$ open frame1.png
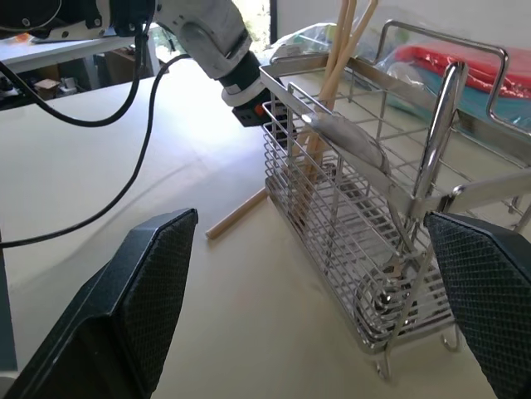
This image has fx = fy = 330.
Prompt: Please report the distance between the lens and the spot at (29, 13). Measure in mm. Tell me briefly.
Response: Around 221 mm.

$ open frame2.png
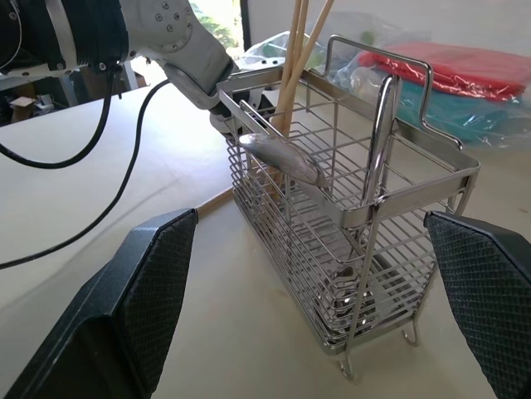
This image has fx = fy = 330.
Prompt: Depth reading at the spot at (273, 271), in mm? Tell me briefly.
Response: Roughly 305 mm from the viewpoint.

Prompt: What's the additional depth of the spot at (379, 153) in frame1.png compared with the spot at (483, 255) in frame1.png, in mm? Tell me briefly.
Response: Around 76 mm, I think.

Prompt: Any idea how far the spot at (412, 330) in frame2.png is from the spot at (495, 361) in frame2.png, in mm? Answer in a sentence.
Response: It's about 195 mm.

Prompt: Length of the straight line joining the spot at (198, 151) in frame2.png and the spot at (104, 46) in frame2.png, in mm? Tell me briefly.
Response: Just about 253 mm.

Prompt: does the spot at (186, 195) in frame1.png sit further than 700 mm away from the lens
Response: No

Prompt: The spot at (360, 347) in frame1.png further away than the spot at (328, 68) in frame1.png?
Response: No

